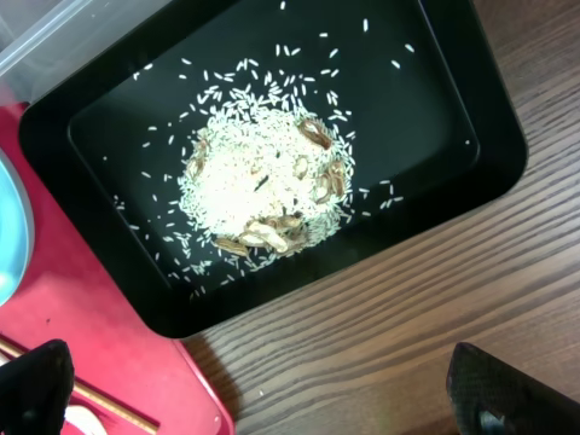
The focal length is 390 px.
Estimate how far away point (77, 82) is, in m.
0.242
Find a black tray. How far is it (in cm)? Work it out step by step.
Position in the image: (439, 143)
Endpoints: (70, 217), (483, 36)
Size in pixels = sqrt((483 - 70)**2 + (217 - 36)**2) = 451 px
True size ~ 27.0 cm
Distance from the camera = focal length * true size / size in pixels = 390 * 27.0 / 451 = 23.3 cm
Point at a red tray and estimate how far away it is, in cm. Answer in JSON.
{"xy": [68, 306], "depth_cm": 33.4}
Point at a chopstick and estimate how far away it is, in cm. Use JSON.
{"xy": [82, 388], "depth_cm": 35.9}
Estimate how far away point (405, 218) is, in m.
0.265
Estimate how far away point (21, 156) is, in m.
0.294
